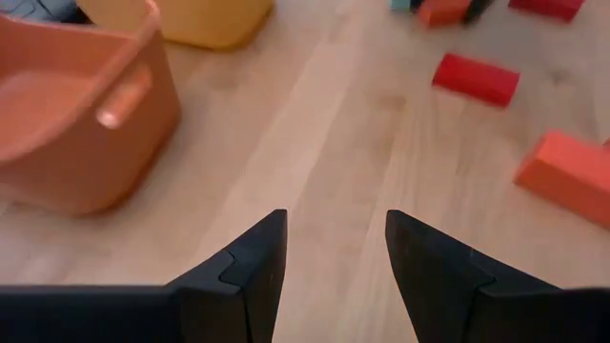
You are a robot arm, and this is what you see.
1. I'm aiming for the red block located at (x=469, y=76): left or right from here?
In this image, the red block located at (x=469, y=76) sits on the gripper's right.
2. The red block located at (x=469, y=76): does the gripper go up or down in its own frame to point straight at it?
To aim directly at the red block located at (x=469, y=76), the end effector must shift, in its own frame, up.
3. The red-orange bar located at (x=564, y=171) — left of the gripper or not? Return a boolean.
False
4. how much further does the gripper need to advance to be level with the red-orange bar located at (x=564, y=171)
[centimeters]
In the gripper's forward direction, the gap from the tips to the red-orange bar located at (x=564, y=171) measures 7.2 cm.
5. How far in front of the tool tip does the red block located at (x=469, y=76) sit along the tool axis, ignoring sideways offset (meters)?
Only counting the approach direction, the red block located at (x=469, y=76) is forward of the fingertip plane by 0.161 m.
